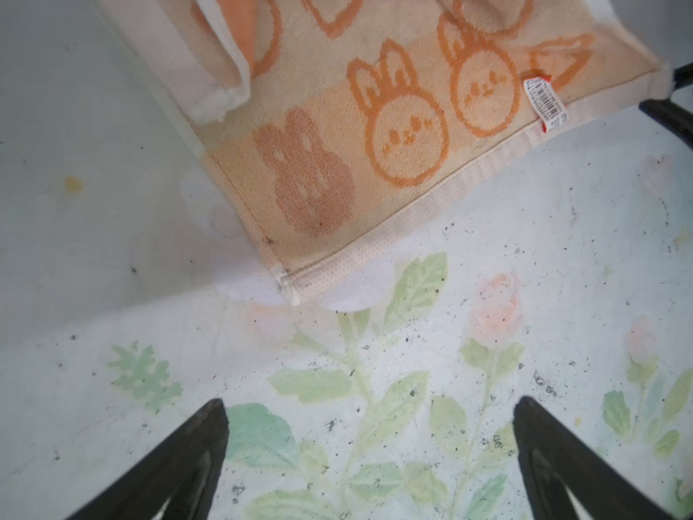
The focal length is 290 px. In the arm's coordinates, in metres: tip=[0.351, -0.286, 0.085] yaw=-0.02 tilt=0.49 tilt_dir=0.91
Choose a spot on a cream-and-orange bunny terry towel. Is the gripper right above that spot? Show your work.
Cream-and-orange bunny terry towel: at (387, 112)
Spot straight below the gripper: (330, 339)
Gap right in the picture ≈ 0.031 m
Gap up in the picture ≈ 0.115 m
Picture right, in the arm's axes = (cos(yaw), sin(yaw)) = (cos(-0.02), sin(-0.02)) = (1.000, -0.020)
Picture up, in the arm's axes = (-sin(yaw), cos(yaw)) = (0.020, 1.000)
Move = gap right * picture right + gap up * picture up = 0.031 * (1.000, -0.020) + 0.115 * (0.020, 1.000) = (0.033, 0.114) m
New position = tip + move = (0.351, -0.286) + (0.033, 0.114) = (0.384, -0.172) m
Distance to move = sqrt(0.033^2 + 0.114^2) = 0.119 m
Lined up (within 0.02 m)? 0.119 >= 0.02, so no
